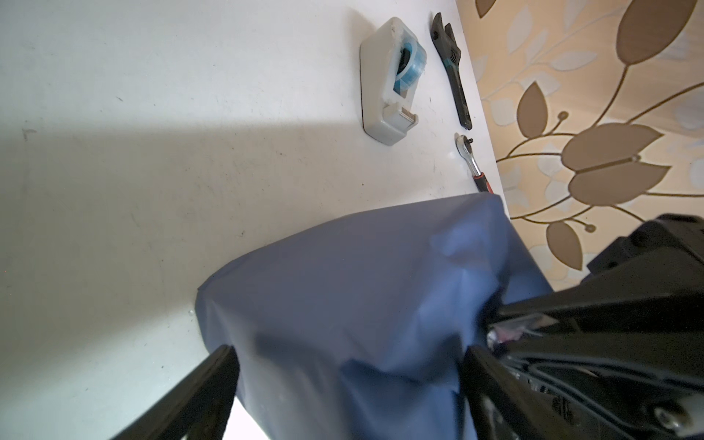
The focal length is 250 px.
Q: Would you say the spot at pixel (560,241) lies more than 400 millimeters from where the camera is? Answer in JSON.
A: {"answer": true}
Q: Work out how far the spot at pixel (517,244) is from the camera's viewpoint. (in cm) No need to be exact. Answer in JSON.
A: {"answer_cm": 13}
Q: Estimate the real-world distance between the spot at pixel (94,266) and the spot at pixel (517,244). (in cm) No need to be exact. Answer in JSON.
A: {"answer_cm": 22}
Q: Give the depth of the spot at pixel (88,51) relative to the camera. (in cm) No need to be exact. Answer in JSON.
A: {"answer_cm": 13}
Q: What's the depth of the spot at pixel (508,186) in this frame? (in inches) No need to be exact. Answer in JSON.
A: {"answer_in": 24}
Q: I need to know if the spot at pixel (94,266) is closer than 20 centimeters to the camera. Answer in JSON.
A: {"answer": true}
